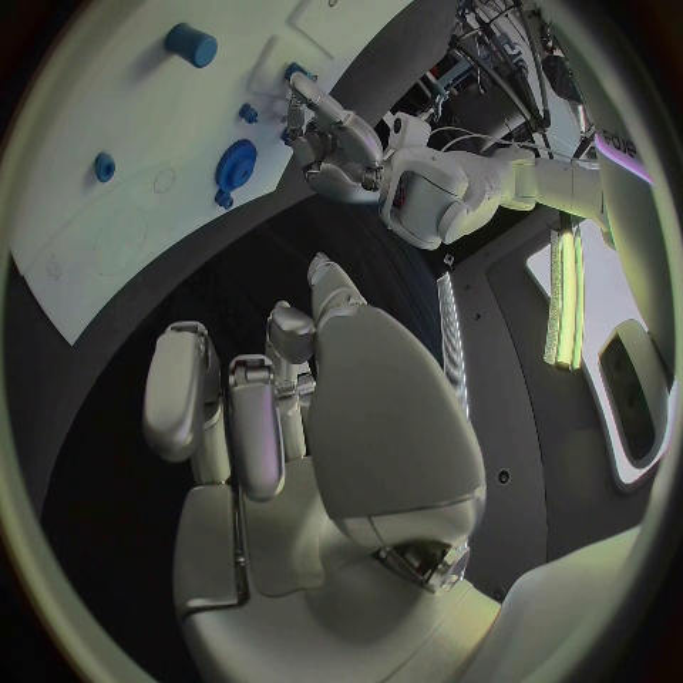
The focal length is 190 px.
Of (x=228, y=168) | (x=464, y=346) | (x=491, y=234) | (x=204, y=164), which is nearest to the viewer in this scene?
(x=204, y=164)

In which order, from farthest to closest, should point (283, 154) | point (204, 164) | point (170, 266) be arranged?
point (283, 154), point (170, 266), point (204, 164)

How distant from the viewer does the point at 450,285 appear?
2.33 m

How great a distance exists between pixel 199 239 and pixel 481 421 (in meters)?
1.79

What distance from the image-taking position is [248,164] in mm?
185

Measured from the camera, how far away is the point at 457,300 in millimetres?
2095

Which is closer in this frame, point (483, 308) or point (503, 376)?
point (503, 376)

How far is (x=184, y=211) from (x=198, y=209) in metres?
0.03

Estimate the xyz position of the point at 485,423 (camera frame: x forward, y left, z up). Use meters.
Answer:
(1.183, -1.169, -0.515)

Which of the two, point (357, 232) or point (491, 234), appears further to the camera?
point (491, 234)

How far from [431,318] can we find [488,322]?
639 millimetres

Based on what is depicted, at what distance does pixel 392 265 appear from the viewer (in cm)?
168.0

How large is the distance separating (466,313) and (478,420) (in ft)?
3.46

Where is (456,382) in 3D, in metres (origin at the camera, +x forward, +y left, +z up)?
(1.571, -1.111, -0.304)

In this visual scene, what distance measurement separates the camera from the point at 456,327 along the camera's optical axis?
1.91m

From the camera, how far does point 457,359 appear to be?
5.557 feet

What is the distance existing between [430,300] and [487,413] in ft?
4.23

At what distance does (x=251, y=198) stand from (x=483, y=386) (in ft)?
6.04

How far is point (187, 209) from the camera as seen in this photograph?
0.552 feet

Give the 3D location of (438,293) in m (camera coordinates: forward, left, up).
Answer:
(2.435, -1.432, 0.533)

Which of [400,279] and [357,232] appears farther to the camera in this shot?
[400,279]

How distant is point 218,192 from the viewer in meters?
0.20

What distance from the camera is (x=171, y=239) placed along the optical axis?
176mm
